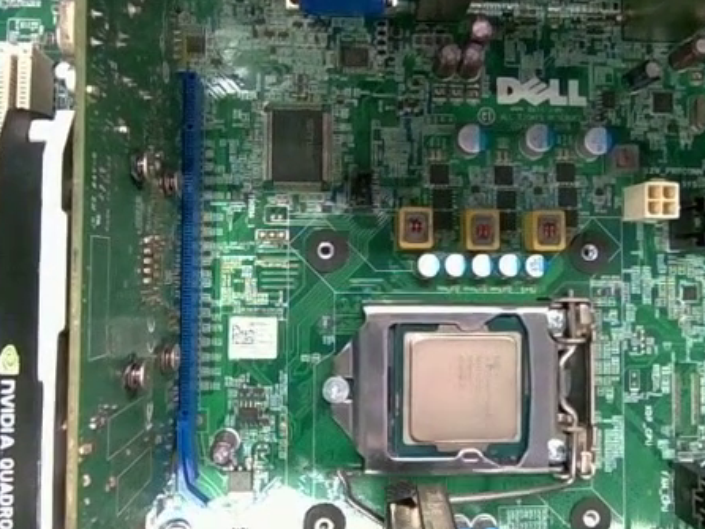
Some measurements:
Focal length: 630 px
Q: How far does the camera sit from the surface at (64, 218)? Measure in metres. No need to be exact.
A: About 0.10 m from the camera.
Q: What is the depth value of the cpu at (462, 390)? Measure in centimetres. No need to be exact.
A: Its depth is about 17 cm.
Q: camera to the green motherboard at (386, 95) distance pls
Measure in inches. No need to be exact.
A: Somewhere near 7 in.
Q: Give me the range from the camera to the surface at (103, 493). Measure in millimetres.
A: Roughly 110 mm.
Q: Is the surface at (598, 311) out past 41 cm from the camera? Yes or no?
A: no
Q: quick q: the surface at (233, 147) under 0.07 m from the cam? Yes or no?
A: no
